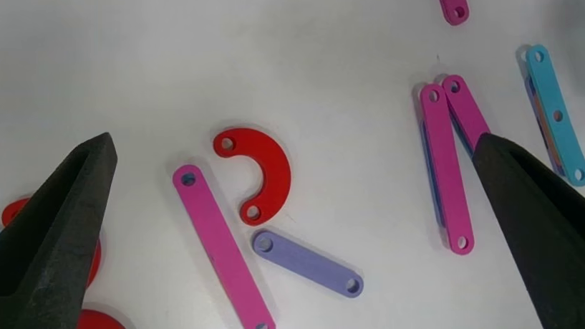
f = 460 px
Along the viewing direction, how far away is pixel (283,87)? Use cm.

Pixel (283,87) sits about 33.3 cm away.

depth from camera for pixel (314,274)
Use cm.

Estimated at 32.8 cm.

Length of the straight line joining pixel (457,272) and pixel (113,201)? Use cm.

I'd say 26.0 cm.

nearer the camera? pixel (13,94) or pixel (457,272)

I'd say pixel (13,94).

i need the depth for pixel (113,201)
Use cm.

Roughly 29.7 cm.

